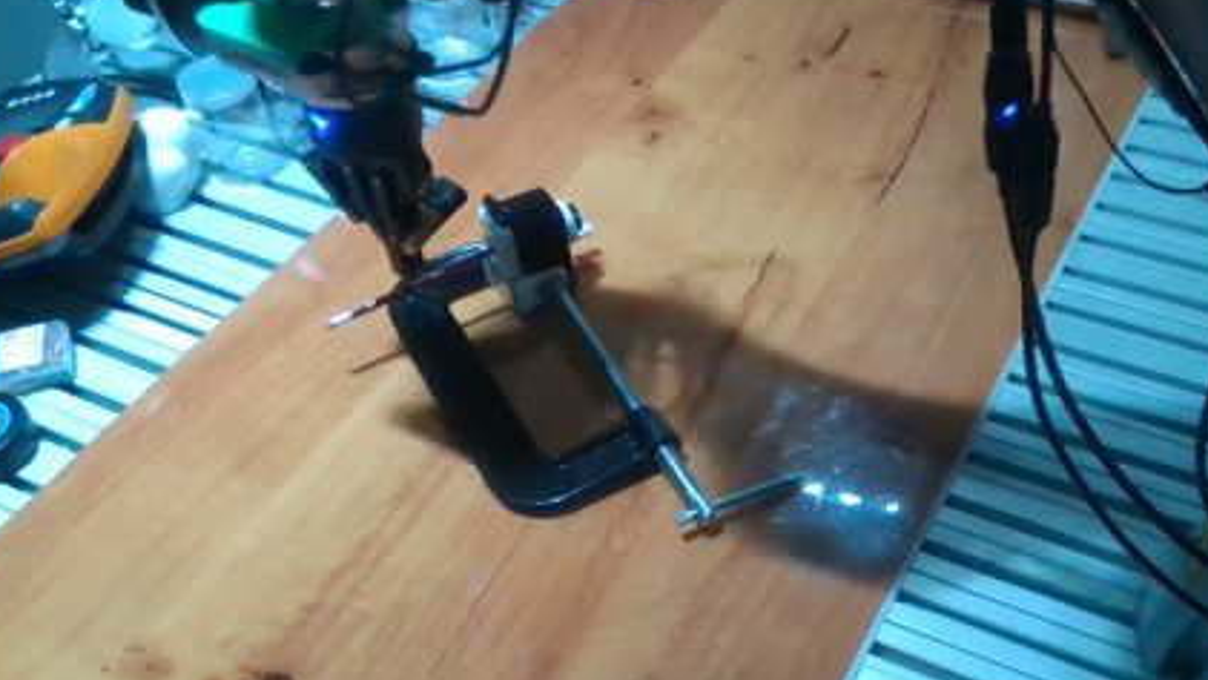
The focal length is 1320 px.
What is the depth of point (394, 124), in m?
0.849
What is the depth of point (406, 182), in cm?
88.6
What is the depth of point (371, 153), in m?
0.855
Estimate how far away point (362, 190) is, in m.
0.913
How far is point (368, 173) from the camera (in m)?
0.901
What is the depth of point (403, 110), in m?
0.850
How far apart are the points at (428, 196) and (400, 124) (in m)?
0.058
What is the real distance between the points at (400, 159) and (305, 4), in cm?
13.5
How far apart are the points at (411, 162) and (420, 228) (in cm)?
5.4
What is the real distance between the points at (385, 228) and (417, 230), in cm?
4.4
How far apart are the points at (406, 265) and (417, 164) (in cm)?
10.0
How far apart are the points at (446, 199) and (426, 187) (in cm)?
1.6
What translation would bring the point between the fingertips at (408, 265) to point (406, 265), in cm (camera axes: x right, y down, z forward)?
0.3, 0.3, -2.0
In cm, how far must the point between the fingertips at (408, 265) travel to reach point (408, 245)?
3.6
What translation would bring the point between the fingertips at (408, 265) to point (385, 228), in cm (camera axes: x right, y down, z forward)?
-0.8, -2.3, -3.2
